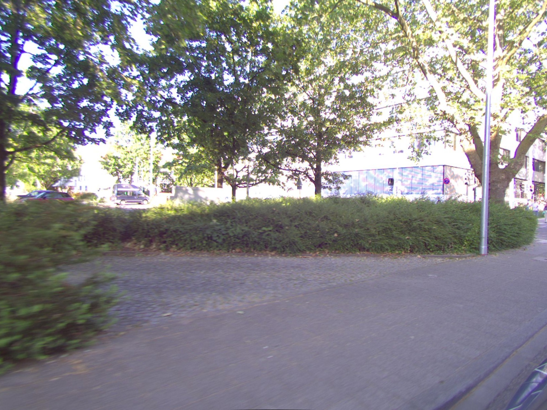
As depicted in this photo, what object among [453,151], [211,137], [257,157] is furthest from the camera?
[453,151]

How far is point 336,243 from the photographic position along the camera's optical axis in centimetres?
892

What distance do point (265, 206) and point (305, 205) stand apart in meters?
1.33

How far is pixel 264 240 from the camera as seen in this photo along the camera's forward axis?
28.9 ft

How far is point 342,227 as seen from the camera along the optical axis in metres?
9.08

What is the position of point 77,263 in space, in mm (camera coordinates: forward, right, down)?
(7099, -4107, 1173)

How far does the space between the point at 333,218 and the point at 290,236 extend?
154 centimetres

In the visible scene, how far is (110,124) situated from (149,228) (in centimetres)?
932

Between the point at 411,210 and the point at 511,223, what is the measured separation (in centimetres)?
378

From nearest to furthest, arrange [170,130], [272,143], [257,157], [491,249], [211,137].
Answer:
[491,249] → [211,137] → [170,130] → [257,157] → [272,143]

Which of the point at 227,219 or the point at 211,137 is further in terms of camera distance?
the point at 211,137

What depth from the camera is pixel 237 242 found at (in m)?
8.70

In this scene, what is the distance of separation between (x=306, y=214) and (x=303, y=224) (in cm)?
52

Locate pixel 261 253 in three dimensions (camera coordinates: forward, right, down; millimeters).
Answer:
(8674, -321, 1178)

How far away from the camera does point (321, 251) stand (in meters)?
8.80

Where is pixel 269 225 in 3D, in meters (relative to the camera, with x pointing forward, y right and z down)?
(9.13, -0.11, 0.52)

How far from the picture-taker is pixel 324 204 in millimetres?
10333

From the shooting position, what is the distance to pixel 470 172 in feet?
62.0

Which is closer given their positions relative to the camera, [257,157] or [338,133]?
[257,157]

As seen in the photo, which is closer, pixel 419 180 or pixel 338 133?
pixel 338 133

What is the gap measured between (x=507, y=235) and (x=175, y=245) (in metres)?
9.78

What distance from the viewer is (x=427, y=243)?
30.6 feet

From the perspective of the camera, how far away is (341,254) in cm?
876
